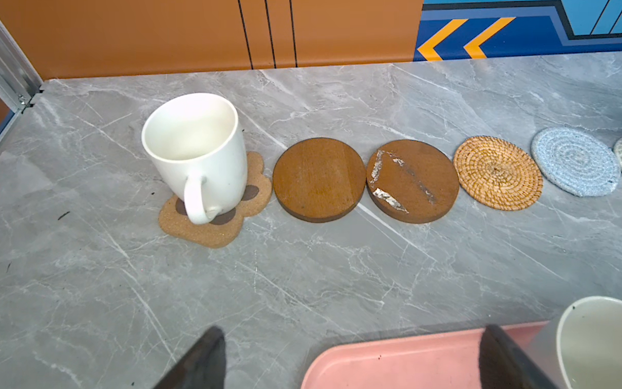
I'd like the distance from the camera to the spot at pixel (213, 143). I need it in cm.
About 38 cm.
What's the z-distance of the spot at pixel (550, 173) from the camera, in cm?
About 39 cm from the camera.
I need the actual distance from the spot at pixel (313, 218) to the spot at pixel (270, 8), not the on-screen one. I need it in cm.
That's roughly 31 cm.
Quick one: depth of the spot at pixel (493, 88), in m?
0.49 m, roughly.
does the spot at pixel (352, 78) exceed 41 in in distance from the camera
No
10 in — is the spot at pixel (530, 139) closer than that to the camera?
No
